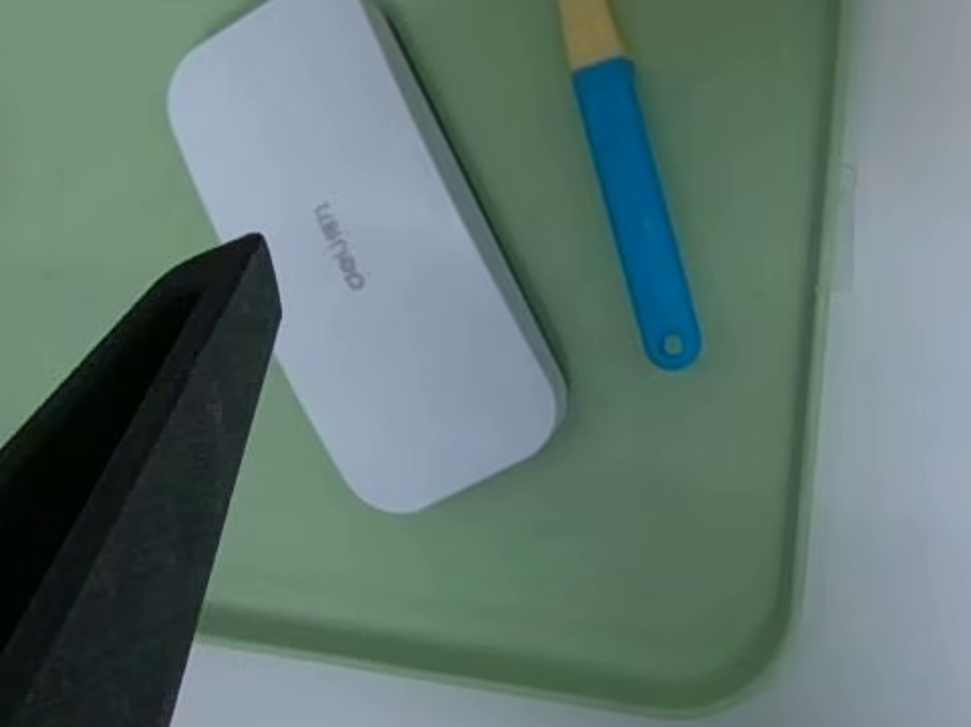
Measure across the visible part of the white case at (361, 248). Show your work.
Real size ≈ 13.0 cm
Edge pixels: (246, 15), (476, 481)
Size in pixels = √((476 - 246)² + (481 - 15)²) = 520 px
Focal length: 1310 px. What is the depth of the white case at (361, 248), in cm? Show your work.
Depth = focal length · real size / size in pixels = 1310 · 13.0 / 520 = 32.8 cm
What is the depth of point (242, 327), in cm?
11.3
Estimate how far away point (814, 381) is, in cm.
32.8
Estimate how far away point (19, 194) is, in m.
0.376
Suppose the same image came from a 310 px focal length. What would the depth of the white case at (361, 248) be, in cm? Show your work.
Depth = focal length · real size / size in pixels = 310 · 13.0 / 520 = 7.8 cm
